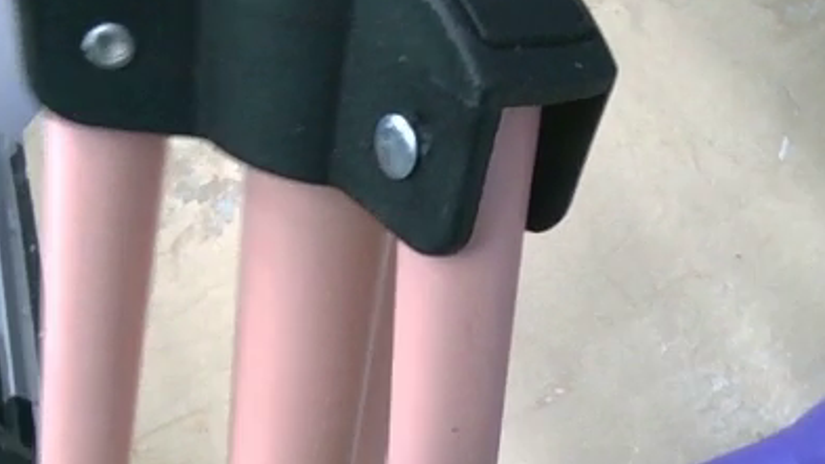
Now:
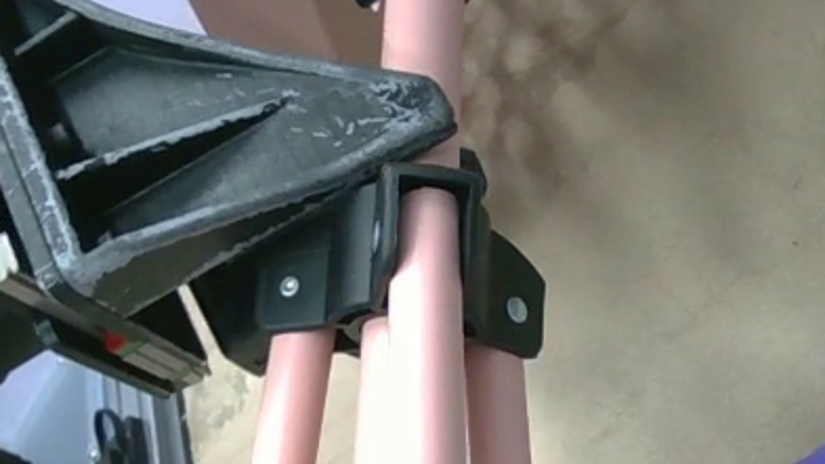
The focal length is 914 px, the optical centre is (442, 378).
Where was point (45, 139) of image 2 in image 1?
moved
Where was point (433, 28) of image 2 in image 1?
hidden
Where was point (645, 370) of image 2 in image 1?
[585, 349]
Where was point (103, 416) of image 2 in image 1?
out of view
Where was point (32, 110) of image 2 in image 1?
moved
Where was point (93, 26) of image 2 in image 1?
moved
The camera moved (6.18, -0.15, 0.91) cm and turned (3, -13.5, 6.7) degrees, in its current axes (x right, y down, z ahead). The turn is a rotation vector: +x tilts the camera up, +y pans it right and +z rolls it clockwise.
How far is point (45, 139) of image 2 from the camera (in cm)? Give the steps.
In image 1: it moved, so can't triangulate
Estimated depth ≈ 18.9 cm
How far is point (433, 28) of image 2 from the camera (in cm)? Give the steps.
In image 1: hidden, so can't triangulate
Estimated depth ≈ 20.8 cm
